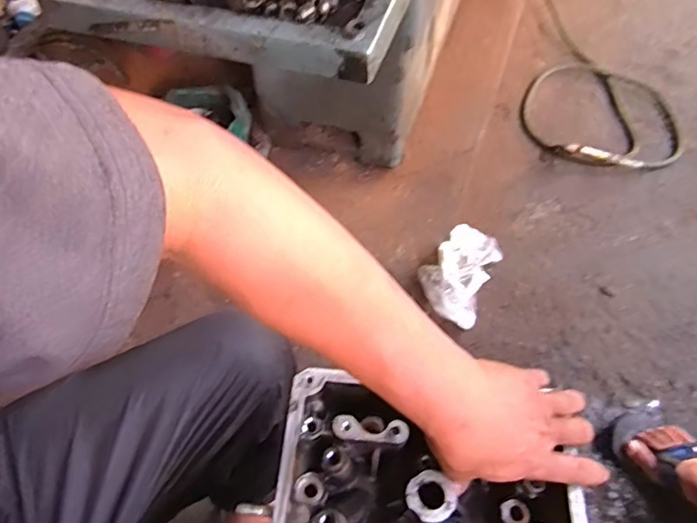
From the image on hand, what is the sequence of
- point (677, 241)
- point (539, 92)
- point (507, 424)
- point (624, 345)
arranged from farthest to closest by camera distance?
point (539, 92), point (677, 241), point (624, 345), point (507, 424)

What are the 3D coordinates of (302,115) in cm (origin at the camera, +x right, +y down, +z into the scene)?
(-10.1, -32.0, 119.1)

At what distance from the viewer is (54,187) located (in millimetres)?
183

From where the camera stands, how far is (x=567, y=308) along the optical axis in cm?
110.6

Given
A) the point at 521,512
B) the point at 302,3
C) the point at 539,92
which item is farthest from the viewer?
the point at 539,92

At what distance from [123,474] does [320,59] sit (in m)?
0.442

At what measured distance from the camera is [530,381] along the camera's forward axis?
39.6cm

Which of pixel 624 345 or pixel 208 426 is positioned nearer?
pixel 208 426

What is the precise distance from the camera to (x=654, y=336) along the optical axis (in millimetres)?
1083

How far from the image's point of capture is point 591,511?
0.907 meters

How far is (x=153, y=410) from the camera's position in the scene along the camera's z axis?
50.4 centimetres

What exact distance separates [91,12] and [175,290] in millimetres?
618

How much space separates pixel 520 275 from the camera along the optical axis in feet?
3.764

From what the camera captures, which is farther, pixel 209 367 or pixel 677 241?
pixel 677 241

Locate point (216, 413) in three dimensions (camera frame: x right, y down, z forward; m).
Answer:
(-0.126, 0.146, 0.523)

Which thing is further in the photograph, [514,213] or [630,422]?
[514,213]

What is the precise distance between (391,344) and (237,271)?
10.0cm

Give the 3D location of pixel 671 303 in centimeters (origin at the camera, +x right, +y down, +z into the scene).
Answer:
(66.5, 8.7, 112.1)

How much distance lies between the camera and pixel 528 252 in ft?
3.869

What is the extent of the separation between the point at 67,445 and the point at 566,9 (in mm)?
1773

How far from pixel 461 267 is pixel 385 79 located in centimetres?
39.3

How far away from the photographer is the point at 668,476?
0.907 m

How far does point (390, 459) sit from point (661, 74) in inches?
60.28
